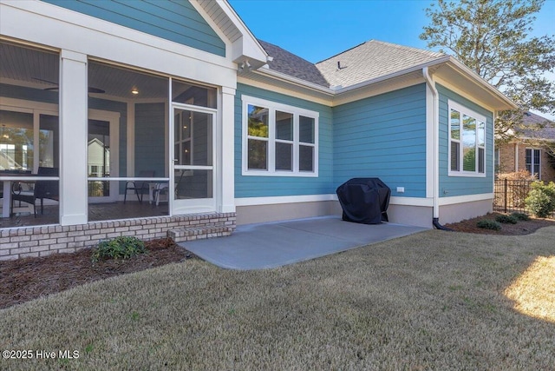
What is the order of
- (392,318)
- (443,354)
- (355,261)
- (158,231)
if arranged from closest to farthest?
1. (443,354)
2. (392,318)
3. (355,261)
4. (158,231)

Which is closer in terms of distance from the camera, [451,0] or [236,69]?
[236,69]

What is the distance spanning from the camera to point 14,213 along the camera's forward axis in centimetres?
511

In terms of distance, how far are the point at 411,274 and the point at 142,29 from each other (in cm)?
543

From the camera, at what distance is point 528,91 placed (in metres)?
12.1

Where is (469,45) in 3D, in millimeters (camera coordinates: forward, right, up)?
(12195, 8263, 6006)

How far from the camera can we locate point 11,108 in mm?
6438

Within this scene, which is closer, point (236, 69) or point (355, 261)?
point (355, 261)

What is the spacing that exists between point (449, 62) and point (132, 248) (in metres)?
6.79

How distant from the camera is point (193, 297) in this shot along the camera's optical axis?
2.73 m

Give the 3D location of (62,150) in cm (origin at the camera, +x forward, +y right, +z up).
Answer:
(403, -306, 49)

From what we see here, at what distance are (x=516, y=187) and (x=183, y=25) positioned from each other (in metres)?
12.6

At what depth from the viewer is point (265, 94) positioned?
6.91 metres

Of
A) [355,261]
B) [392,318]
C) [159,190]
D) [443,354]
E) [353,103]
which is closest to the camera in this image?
[443,354]

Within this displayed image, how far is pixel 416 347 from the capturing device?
200 centimetres

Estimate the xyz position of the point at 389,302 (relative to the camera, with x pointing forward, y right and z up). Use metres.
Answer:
(2.66, 1.06, -1.10)

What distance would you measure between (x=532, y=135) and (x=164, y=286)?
63.2ft

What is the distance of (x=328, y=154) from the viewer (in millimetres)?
8383

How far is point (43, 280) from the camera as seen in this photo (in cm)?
311

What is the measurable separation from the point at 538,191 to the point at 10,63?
13.8 metres

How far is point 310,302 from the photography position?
8.68ft

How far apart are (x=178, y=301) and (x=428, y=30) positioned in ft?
50.3

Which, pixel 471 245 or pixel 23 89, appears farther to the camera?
pixel 23 89
